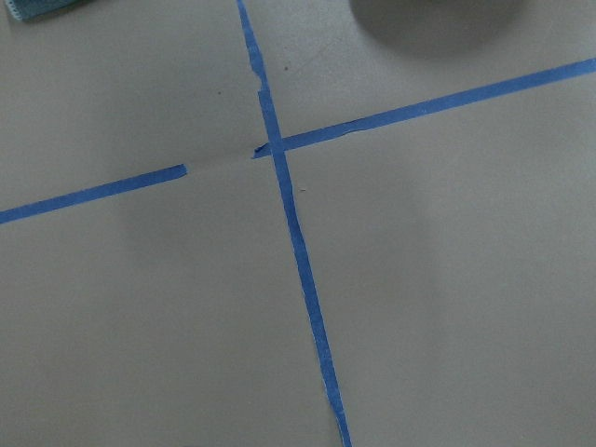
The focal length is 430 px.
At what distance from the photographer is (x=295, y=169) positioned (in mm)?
325

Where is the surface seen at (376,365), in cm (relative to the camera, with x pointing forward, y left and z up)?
(31.3, -5.6, -10.4)

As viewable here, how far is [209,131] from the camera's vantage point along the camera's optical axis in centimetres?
33.2

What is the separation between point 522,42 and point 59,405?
0.444m

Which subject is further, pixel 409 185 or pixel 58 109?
pixel 58 109

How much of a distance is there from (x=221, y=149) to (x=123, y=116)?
0.273ft

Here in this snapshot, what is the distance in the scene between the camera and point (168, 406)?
323mm

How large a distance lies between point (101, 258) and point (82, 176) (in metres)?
0.066

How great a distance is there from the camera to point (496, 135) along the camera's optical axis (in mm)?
315

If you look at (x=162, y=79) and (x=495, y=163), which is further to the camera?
(x=162, y=79)

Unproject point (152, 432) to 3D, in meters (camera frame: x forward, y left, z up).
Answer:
(0.323, 0.110, -0.158)

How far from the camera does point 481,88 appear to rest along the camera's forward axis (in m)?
0.318

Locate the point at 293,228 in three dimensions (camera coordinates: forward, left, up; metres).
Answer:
(0.323, 0.004, -0.005)

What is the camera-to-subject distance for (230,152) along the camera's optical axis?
330 mm

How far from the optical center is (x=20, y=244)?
13.35 inches

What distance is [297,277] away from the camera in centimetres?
32.1

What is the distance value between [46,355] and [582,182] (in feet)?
1.382

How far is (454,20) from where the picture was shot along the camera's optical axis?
322 mm

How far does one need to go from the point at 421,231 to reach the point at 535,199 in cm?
8.5

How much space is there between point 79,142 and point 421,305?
0.291 metres
